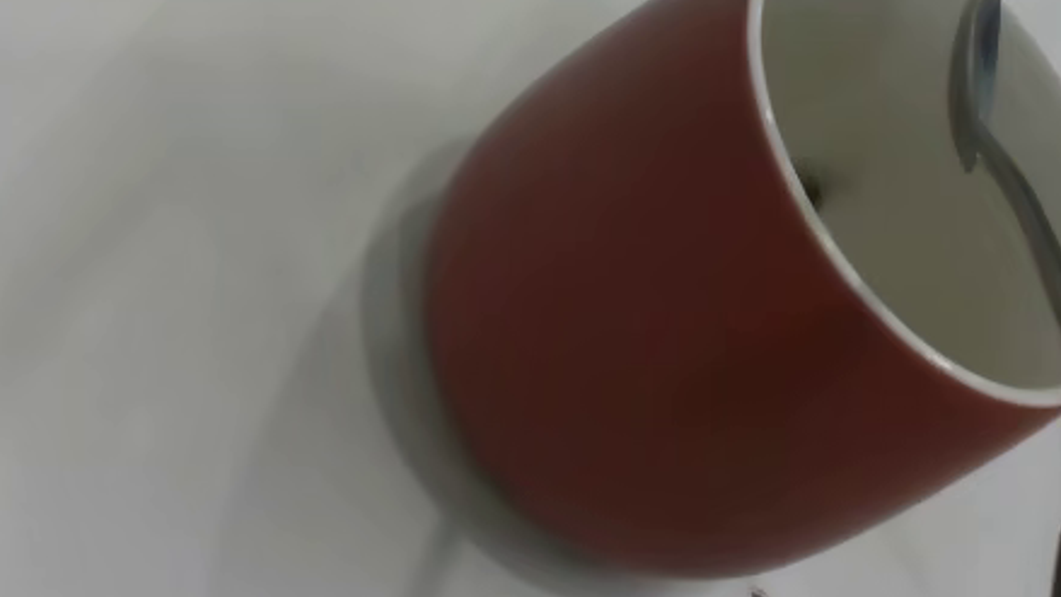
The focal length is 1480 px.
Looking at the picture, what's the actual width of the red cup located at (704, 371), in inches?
Somewhere near 3.9 inches.
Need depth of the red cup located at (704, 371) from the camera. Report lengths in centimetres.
Depth: 20.5 centimetres.
